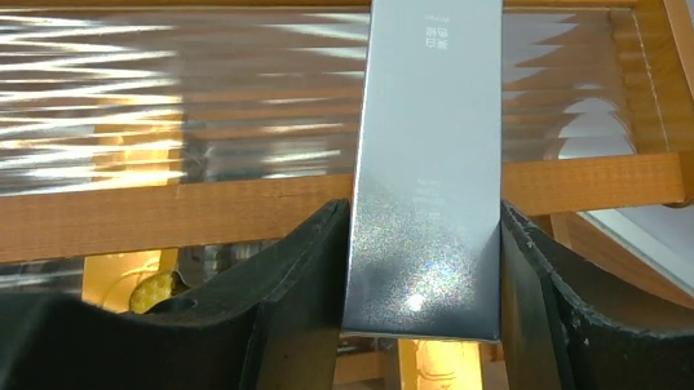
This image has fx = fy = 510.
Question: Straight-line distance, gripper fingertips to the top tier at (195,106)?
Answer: 86 mm

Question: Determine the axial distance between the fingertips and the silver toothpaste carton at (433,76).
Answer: 25 mm

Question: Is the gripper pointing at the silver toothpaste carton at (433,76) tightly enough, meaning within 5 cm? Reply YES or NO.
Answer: YES

